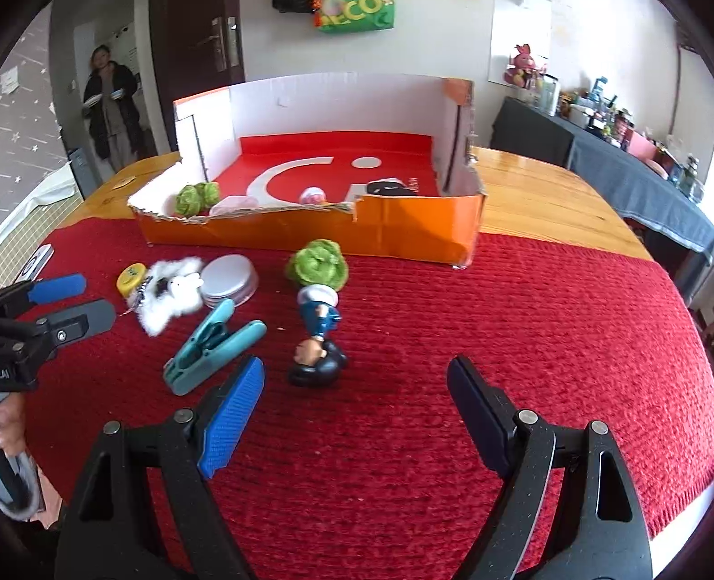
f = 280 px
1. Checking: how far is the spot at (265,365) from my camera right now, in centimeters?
The spot at (265,365) sits about 13.1 cm away.
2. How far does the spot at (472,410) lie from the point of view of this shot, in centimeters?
About 8.3 cm.
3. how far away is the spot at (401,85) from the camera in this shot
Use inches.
The depth is 10.0 in.
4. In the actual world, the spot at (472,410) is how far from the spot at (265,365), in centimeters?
Roughly 9.8 cm.
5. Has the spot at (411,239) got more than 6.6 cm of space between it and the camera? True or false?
true
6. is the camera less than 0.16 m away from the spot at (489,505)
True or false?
true
